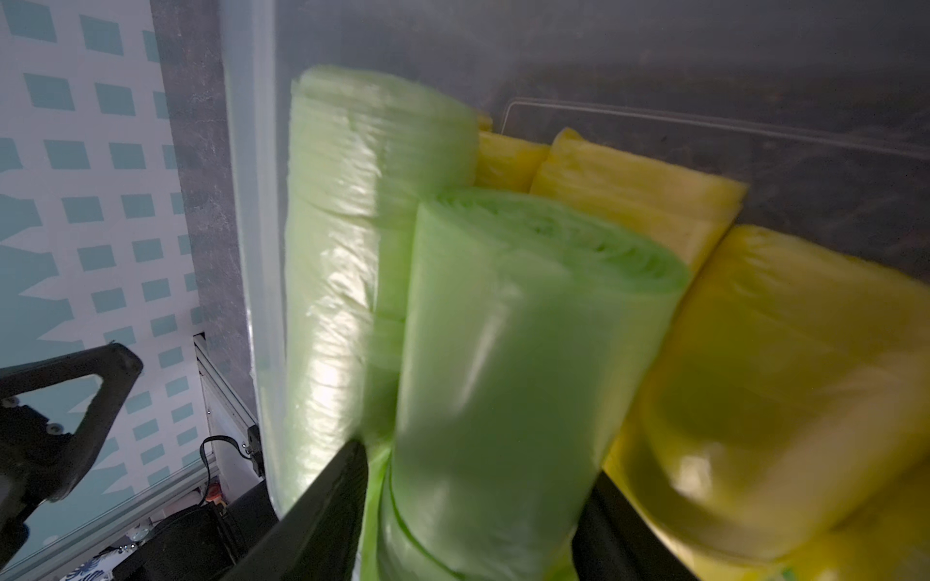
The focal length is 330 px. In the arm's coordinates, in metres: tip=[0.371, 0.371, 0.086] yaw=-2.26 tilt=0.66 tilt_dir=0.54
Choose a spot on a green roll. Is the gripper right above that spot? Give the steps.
Green roll: at (382, 138)
Going straight down, the gripper lands at: (553, 361)
Gap right in the picture: about -0.008 m
Gap up in the picture: about 0.083 m
Picture right, in the arm's axes = (cos(yaw), sin(yaw)) = (cos(-2.26), sin(-2.26)) = (-0.636, -0.772)
Picture up, in the arm's axes = (-sin(yaw), cos(yaw)) = (0.772, -0.636)
Move = gap right * picture right + gap up * picture up = -0.008 * (-0.636, -0.772) + 0.083 * (0.772, -0.636) = (0.069, -0.047) m
Goal = tip + move = (0.371, 0.371) + (0.069, -0.047) = (0.440, 0.324) m
Distance to move = sqrt(0.069^2 + (-0.047)^2) = 0.083 m
Lined up (within 0.02 m)? 0.083 >= 0.02, so no
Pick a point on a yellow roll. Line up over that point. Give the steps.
Yellow roll: at (676, 204)
Going straight down, the gripper lands at: (553, 361)
Gap right in the picture: about 0.042 m
Gap up in the picture: about 0.071 m
Picture right, in the arm's axes = (cos(yaw), sin(yaw)) = (cos(-2.26), sin(-2.26)) = (-0.636, -0.772)
Picture up, in the arm's axes = (-sin(yaw), cos(yaw)) = (0.772, -0.636)
Move = gap right * picture right + gap up * picture up = 0.042 * (-0.636, -0.772) + 0.071 * (0.772, -0.636) = (0.028, -0.078) m
Goal = tip + move = (0.371, 0.371) + (0.028, -0.078) = (0.399, 0.293) m
Distance to move = sqrt(0.028^2 + (-0.078)^2) = 0.083 m
Lined up before the move (within 0.02 m)? 0.083 >= 0.02, so no
